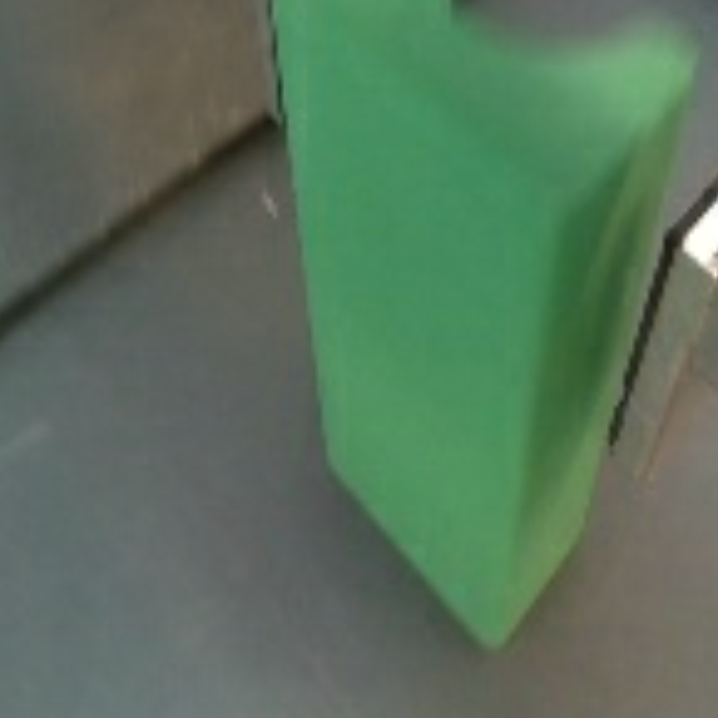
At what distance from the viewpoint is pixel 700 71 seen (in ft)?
0.884

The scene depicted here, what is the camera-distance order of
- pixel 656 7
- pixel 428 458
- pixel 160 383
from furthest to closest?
pixel 656 7, pixel 160 383, pixel 428 458

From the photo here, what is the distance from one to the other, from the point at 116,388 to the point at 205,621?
2.38 inches

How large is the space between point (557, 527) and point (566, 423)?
33 mm

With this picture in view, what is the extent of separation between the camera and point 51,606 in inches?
7.34

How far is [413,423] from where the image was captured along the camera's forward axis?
15.2cm

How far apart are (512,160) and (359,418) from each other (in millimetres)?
78

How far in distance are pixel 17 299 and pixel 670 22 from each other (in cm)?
23.5

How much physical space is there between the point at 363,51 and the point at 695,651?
12.7cm

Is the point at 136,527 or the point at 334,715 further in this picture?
the point at 136,527

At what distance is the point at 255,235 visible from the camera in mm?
242

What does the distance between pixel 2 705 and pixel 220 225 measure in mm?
118

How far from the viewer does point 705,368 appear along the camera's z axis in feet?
0.355

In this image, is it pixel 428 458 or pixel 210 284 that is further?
pixel 210 284

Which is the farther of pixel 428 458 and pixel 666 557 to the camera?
pixel 666 557

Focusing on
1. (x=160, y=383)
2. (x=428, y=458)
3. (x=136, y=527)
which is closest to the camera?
(x=428, y=458)

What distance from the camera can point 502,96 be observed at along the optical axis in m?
0.108

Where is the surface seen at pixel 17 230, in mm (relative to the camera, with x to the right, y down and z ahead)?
(-95, -27, 223)

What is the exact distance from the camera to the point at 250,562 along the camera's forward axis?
0.189 meters

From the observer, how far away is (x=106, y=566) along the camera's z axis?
7.51 inches

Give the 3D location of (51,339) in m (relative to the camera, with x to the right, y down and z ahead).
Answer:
(-0.087, -0.004, 0.226)

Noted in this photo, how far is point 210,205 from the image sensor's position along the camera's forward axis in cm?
24.9

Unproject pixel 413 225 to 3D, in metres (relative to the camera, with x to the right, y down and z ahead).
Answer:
(0.009, -0.016, 0.122)
